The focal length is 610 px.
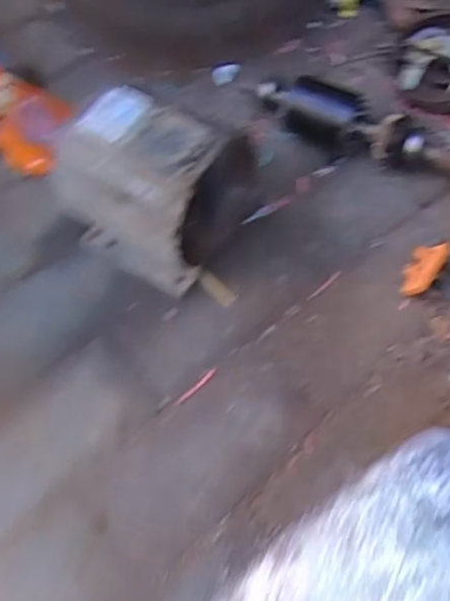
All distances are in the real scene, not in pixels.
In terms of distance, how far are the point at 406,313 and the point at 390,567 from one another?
0.386 meters

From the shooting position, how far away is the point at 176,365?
696mm

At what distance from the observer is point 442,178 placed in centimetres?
75.7

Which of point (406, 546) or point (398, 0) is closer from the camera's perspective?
point (406, 546)

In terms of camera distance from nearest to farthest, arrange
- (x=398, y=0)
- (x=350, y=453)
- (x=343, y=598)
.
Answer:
(x=343, y=598) < (x=350, y=453) < (x=398, y=0)

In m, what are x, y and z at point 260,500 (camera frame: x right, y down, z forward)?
(0.038, 0.203, 0.624)

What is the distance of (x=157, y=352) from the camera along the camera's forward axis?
706mm

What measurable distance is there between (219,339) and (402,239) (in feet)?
0.838

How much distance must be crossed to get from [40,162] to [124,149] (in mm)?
230

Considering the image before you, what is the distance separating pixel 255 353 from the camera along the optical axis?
0.686 m

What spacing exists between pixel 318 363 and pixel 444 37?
0.497 m

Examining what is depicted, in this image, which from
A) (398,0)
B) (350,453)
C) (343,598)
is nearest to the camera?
(343,598)

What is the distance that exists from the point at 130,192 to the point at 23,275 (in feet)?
0.715

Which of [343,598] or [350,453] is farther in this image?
[350,453]

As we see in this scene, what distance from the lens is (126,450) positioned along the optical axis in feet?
2.166

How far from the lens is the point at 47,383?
0.713 m

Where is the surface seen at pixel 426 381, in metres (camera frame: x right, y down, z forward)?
(0.221, 0.088, 0.650)

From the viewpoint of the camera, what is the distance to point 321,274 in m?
0.723

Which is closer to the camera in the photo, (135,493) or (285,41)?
(135,493)

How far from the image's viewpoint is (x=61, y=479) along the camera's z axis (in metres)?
0.661

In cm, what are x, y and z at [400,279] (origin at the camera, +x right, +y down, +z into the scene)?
(20.8, -2.5, 70.0)

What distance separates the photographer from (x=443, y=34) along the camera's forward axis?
0.807 metres

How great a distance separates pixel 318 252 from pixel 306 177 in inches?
4.50
